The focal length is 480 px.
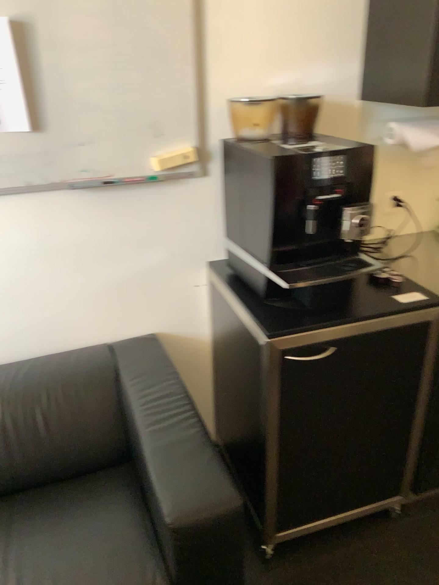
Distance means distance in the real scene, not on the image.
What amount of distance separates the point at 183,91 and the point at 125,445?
1.17 m

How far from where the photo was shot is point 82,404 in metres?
1.58

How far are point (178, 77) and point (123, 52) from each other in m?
0.18

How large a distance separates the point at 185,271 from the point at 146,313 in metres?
0.22

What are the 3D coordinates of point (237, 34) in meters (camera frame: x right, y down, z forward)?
(0.06, -0.80, 1.54)

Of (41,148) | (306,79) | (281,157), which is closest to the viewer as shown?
(281,157)

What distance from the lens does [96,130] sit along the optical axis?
1505mm

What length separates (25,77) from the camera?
138cm

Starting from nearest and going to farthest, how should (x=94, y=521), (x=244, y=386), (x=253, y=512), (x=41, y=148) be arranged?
(x=94, y=521) < (x=41, y=148) < (x=253, y=512) < (x=244, y=386)

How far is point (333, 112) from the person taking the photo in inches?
69.0

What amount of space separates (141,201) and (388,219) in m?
1.03

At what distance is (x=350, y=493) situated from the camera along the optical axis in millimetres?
1752

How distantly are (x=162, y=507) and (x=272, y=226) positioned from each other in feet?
2.51

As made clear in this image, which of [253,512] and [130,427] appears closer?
[130,427]

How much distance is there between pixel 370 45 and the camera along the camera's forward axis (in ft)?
5.44

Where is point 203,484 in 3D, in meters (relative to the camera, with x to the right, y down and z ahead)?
(-0.04, 0.48, 1.16)

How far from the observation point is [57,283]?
167 cm

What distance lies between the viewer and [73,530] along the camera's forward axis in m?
1.33

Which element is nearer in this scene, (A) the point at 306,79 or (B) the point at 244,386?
(A) the point at 306,79

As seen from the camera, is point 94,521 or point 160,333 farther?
point 160,333

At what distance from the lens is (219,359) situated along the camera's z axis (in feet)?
6.56

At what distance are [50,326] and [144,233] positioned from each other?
48cm

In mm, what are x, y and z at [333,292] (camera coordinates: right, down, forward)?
(356, 20, 1495)
